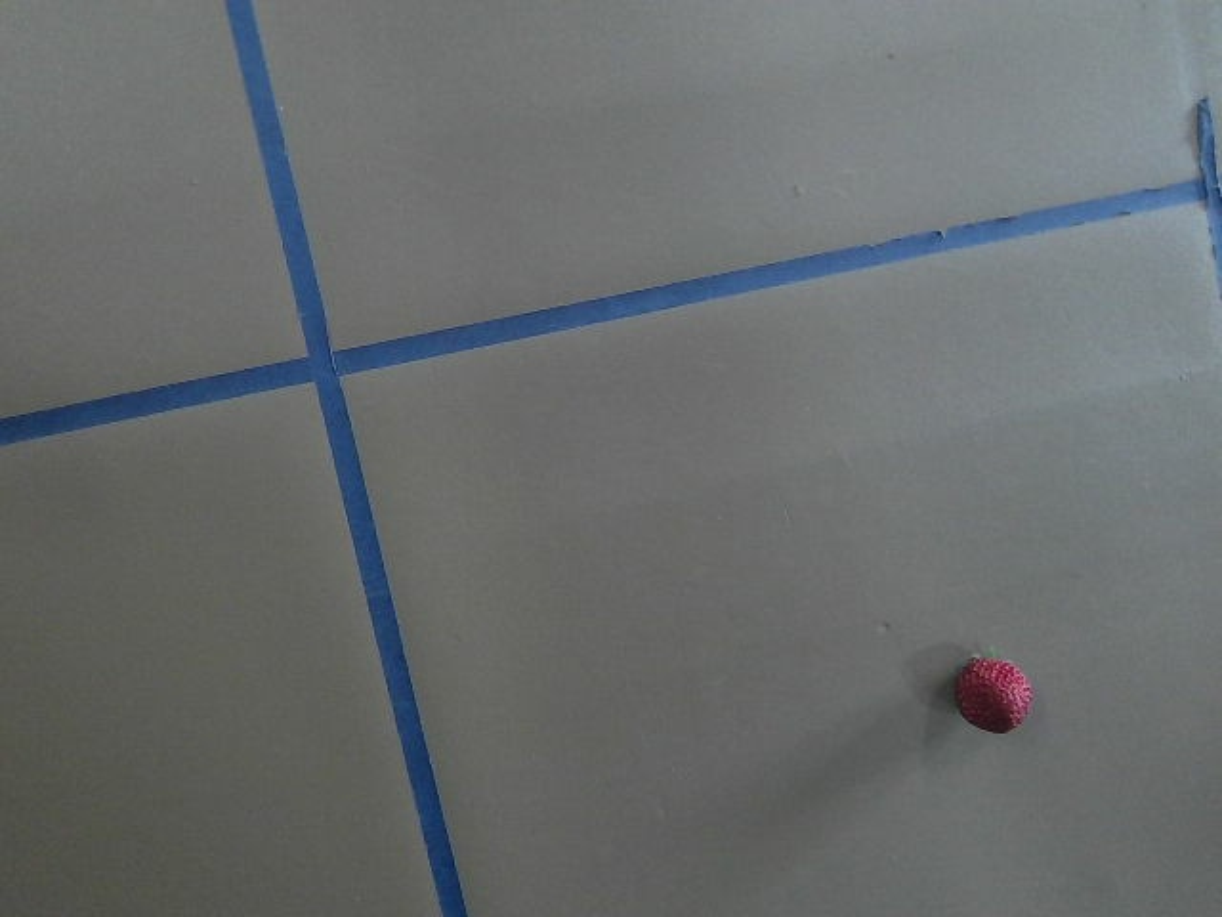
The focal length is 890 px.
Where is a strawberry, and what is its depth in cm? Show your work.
Pixel: (995, 692)
Opposite edges: (994, 660), (994, 732)
Span in pixels = 732 - 660 = 72 px
Physical span: about 3.0 cm
Depth = focal length * physical span / span in pixels = 890 * 3.0 / 72 = 37.1 cm
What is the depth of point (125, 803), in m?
0.344
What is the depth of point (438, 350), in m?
0.357
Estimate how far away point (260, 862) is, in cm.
35.2
